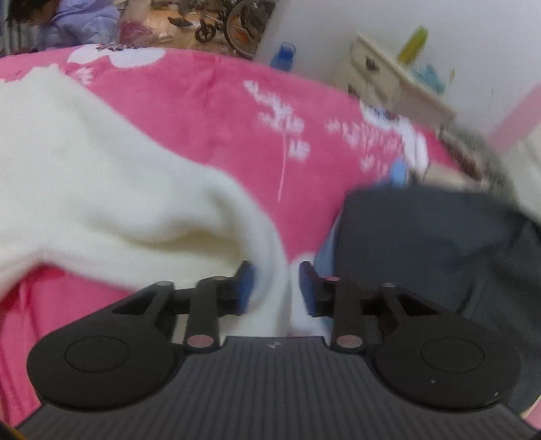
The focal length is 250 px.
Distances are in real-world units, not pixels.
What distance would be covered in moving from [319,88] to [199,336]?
0.495 metres

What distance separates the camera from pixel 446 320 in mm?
61

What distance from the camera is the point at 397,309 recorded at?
72 mm

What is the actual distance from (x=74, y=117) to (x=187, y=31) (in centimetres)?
189.1

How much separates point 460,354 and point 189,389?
2.69 inches

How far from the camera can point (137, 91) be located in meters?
0.284

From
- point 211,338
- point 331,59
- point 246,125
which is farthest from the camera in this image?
point 331,59

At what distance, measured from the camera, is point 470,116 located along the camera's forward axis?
2.761ft

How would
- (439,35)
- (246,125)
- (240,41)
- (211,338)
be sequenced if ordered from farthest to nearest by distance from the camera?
(240,41) > (439,35) > (246,125) > (211,338)

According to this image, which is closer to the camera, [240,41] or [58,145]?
[58,145]

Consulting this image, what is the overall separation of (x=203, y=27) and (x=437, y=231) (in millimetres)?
1991

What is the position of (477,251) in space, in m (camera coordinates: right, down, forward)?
(0.186, 0.033, 0.171)

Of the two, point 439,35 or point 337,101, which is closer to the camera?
point 337,101

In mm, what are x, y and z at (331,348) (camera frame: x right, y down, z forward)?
(16, 36, 60)

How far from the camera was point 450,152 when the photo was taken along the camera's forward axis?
0.538 m

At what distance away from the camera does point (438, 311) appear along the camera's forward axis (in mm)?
67

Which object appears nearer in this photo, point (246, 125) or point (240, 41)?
point (246, 125)

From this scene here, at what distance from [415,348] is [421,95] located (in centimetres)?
108.5

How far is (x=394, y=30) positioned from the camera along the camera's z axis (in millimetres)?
987

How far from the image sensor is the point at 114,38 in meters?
0.638

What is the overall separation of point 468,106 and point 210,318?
133.1 centimetres

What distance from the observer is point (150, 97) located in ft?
0.938

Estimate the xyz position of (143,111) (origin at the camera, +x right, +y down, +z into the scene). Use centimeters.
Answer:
(-15.9, -12.9, 26.8)
